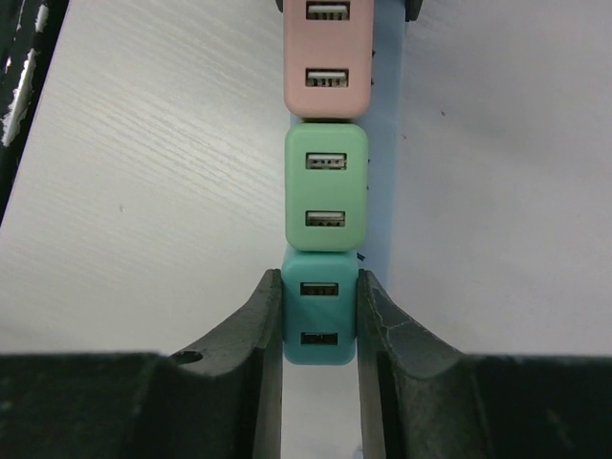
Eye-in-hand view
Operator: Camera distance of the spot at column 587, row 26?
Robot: 7.0 inches
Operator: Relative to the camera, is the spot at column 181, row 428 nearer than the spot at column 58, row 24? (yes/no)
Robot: Yes
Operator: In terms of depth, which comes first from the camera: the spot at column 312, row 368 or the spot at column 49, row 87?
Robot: The spot at column 49, row 87
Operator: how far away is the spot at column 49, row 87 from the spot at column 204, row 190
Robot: 3.3 inches
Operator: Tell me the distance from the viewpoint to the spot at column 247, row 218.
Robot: 8.1 inches
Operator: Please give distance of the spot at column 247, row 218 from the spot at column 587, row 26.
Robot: 7.0 inches
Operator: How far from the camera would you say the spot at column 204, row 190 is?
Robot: 8.0 inches
